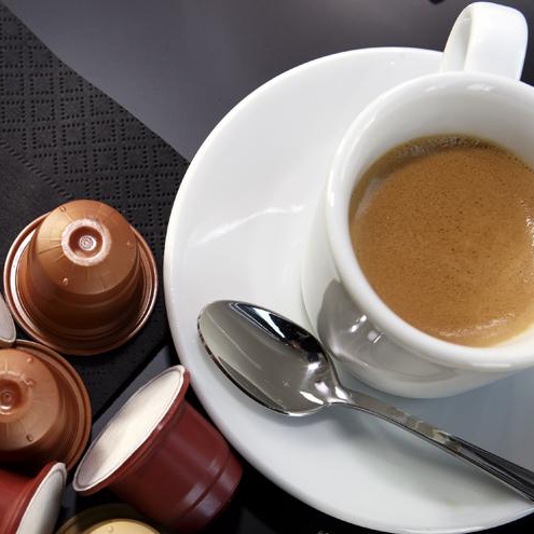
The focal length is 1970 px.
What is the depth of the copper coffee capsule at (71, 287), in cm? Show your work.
Endpoints: (80, 199), (80, 356)
True span ≈ 3.5 cm
Apparent span = 356 − 199 = 157 px
Distance = focal length × true span ÷ apparent span = 1970 × 3.5 ÷ 157 = 43.9 cm
